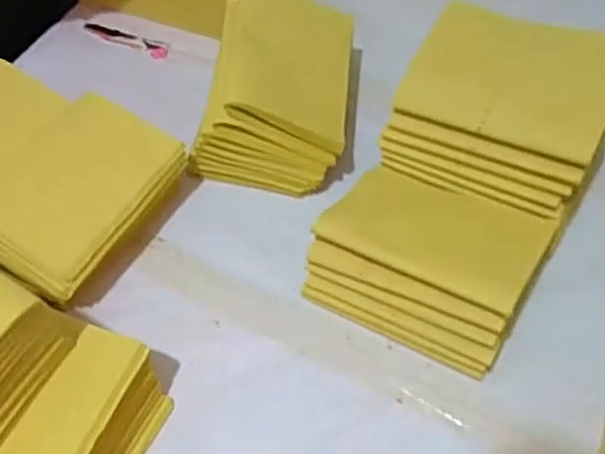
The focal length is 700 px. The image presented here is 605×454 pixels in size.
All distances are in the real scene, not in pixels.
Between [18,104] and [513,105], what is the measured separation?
43.0 cm

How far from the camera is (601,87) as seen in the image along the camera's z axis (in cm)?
54.2

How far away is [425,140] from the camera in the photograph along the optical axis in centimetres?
58.7

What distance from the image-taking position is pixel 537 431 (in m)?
0.543

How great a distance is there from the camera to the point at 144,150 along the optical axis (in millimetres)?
605

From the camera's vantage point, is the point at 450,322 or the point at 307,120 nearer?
the point at 450,322

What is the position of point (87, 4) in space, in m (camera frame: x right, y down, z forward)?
(-0.262, -0.270, 0.844)

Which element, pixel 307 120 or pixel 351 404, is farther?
pixel 307 120

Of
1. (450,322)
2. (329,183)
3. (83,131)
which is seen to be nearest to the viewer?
(450,322)

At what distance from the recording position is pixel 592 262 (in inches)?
24.25

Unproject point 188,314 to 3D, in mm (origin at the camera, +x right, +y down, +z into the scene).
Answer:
(-98, 75, 598)

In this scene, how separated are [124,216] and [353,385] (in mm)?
233

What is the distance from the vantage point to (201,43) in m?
0.791

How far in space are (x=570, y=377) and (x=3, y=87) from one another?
0.554 meters

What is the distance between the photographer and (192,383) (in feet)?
1.859

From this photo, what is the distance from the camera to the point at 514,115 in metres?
0.555

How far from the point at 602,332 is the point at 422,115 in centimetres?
22.8

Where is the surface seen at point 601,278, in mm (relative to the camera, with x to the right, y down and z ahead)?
(250, 43, 608)

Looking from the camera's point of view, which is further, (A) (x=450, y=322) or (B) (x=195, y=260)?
(B) (x=195, y=260)

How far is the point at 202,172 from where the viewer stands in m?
0.678

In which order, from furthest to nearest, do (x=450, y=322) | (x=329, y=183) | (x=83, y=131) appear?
(x=329, y=183), (x=83, y=131), (x=450, y=322)

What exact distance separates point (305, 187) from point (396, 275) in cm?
14.7

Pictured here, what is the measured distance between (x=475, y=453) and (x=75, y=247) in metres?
0.351
